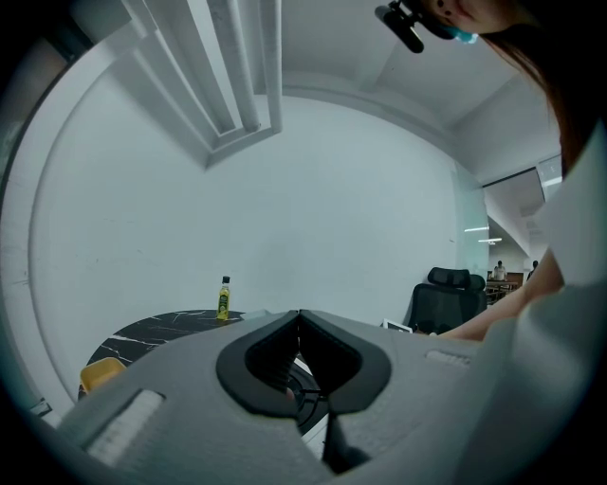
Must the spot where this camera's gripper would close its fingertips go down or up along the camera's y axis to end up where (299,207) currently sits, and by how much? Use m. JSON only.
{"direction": "up", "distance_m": 0.283}

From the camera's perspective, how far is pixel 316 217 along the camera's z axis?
3.227 feet

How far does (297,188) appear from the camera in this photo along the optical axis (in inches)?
38.96

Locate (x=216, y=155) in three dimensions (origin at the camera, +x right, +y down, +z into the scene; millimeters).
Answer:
(-690, -700, 978)

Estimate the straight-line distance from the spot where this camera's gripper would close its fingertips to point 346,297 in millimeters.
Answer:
976

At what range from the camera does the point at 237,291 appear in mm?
919

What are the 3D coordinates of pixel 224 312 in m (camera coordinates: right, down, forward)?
(-0.365, 0.341, 0.596)

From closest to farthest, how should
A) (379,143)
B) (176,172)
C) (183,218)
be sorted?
(176,172), (183,218), (379,143)

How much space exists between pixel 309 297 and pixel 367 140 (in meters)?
1.40

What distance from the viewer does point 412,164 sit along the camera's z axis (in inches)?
42.47

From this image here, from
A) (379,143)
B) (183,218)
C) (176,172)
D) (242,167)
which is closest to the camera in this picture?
(176,172)

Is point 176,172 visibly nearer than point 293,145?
Yes

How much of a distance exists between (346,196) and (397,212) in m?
0.46

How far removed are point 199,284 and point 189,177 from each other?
77.5 centimetres

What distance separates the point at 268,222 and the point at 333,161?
684mm

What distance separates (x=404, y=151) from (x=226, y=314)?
1.91 m

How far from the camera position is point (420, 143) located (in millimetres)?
1123

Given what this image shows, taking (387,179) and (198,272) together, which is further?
(387,179)

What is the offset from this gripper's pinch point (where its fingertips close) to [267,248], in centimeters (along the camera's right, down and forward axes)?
(-23.0, -0.1, 84.2)

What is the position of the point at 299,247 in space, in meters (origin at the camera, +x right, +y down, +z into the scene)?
(-0.012, 0.046, 0.964)

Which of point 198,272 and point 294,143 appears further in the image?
point 294,143

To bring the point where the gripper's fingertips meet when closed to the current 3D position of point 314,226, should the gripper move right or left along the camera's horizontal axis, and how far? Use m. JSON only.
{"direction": "right", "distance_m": 0.084}

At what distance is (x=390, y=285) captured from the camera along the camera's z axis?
0.99 meters

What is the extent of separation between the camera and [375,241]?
1.00 metres

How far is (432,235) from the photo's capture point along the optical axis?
1042 mm

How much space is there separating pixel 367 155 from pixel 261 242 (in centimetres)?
111.4

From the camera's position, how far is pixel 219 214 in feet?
3.11
